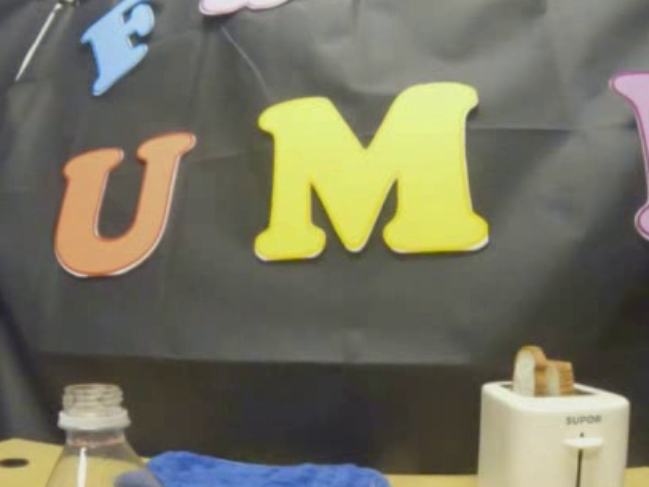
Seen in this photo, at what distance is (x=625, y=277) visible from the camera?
0.611m

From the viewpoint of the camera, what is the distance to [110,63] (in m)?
1.136

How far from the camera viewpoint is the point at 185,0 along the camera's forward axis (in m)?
1.129

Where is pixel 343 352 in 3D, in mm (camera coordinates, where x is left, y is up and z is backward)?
(-27, -177, -718)

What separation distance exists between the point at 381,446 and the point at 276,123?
63.4 cm

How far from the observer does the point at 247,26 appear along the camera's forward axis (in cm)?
101.1

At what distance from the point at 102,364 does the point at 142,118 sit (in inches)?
22.45

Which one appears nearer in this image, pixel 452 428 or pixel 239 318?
pixel 452 428

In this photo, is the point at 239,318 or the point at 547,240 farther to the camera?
the point at 239,318

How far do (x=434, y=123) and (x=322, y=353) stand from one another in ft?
1.459

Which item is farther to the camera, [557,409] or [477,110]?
[477,110]

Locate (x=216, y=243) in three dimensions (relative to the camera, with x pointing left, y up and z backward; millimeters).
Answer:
(182, 5, -846)

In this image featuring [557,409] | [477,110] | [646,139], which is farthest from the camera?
[477,110]

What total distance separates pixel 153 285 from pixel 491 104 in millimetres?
660

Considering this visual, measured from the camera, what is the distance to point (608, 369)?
0.593 metres

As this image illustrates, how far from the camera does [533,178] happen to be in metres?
0.704

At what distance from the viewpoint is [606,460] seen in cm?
37.3

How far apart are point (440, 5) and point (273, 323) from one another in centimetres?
74.4

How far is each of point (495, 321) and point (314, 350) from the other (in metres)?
0.266

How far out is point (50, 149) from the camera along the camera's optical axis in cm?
109.2

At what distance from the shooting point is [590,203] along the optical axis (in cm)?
65.6

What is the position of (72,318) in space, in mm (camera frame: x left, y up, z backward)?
(496, -141, -904)

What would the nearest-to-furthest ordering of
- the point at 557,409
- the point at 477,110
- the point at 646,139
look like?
1. the point at 557,409
2. the point at 646,139
3. the point at 477,110
